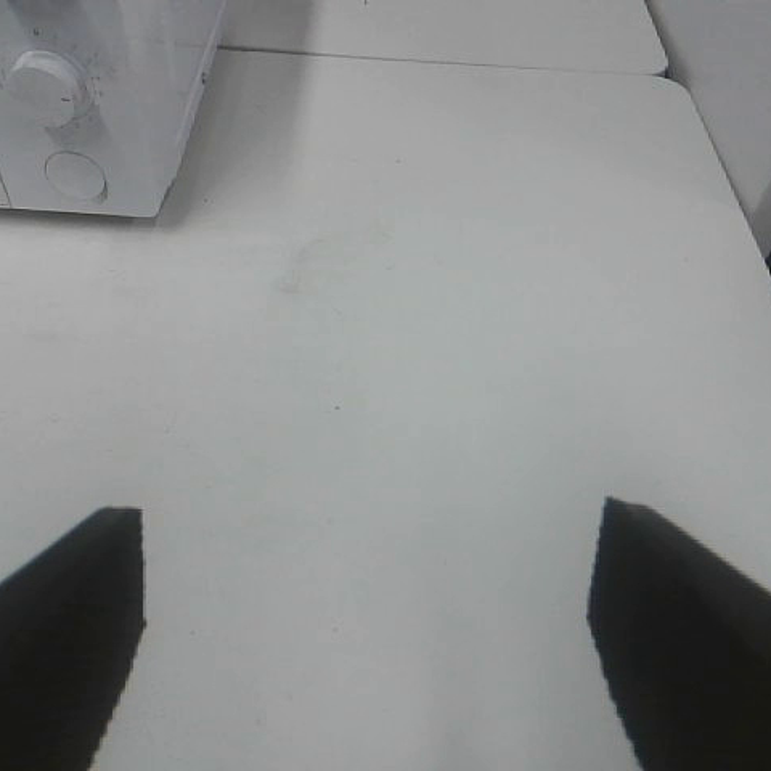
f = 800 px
To aim the arm at the microwave at <53, 105>, jog it 16.2 cm left and 4.2 cm up.
Counting only the direction the gripper points, the microwave at <53, 105> is ahead of the jaw tips by 35.7 cm.
